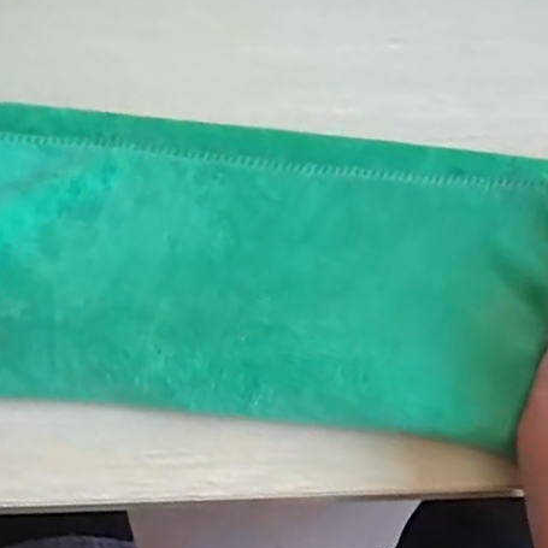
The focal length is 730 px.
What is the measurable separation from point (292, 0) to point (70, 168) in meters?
0.186

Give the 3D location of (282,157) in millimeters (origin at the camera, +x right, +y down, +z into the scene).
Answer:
(4, -63, 397)

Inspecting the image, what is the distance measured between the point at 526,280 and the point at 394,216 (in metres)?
0.073

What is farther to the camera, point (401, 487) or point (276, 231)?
point (276, 231)

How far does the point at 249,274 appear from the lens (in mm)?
359

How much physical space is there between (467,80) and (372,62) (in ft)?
0.190

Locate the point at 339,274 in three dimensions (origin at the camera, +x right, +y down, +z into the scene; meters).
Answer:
(0.032, 0.000, 0.362)

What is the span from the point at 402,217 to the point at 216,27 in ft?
0.606

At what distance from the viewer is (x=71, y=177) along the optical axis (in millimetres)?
381

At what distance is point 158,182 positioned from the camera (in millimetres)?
386

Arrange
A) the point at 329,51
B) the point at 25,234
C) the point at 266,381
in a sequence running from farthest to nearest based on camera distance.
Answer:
1. the point at 329,51
2. the point at 25,234
3. the point at 266,381

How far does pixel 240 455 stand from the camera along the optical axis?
1.137ft

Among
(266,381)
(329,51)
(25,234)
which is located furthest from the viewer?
(329,51)

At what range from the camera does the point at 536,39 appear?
461 mm

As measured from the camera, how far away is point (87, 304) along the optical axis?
0.347m

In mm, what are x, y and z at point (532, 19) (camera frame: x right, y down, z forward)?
(160, -157, 466)

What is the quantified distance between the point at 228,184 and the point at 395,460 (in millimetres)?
164

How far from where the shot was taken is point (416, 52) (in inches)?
17.95

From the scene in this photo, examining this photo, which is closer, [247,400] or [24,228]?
[247,400]

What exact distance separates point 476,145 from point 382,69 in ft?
0.251

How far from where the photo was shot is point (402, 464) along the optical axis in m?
0.348

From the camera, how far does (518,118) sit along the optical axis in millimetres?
435
